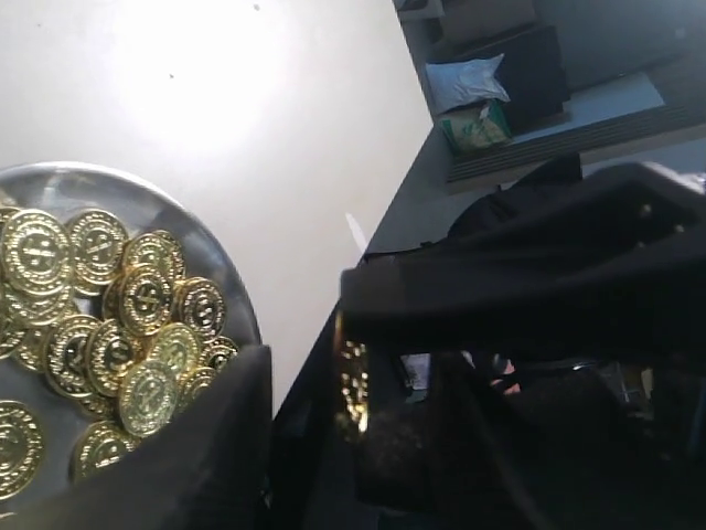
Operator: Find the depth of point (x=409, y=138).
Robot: about 71.7 cm
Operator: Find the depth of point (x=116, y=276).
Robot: about 25.4 cm
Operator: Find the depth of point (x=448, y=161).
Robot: about 364.7 cm
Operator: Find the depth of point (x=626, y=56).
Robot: about 339.6 cm
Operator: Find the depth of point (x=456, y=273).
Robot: about 10.7 cm
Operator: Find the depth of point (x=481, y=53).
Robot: about 345.8 cm
